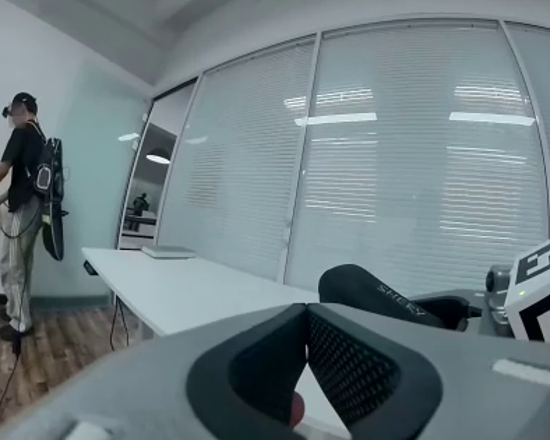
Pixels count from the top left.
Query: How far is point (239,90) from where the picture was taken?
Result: The camera is 1.372 meters from point (239,90).
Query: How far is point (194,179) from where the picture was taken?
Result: The camera is 1.442 meters from point (194,179).
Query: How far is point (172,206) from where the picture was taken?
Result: The camera is 1.543 meters from point (172,206).
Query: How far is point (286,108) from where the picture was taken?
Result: The camera is 1.118 meters from point (286,108).
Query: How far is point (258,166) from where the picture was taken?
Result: The camera is 1.159 meters from point (258,166).
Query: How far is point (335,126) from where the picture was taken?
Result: The camera is 0.950 meters from point (335,126).
